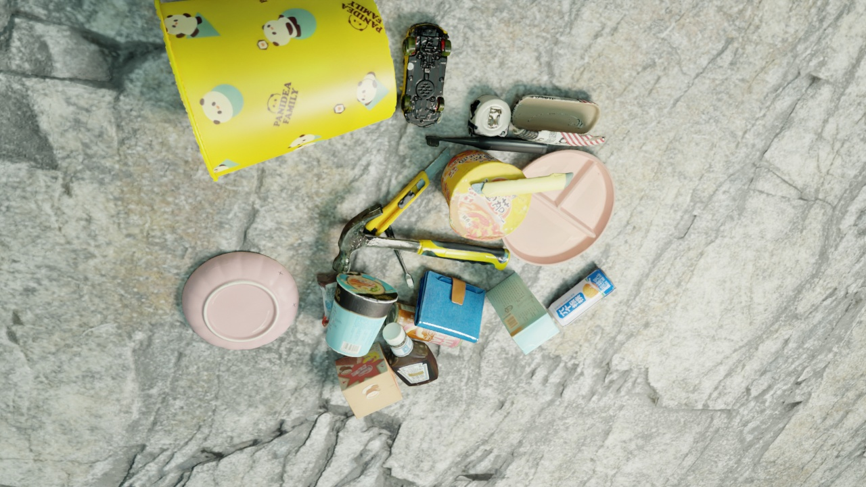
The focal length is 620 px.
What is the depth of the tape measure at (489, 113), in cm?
101.5
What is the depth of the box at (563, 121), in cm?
103.6
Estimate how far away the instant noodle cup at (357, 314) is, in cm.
106.8
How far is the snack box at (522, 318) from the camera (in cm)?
112.7
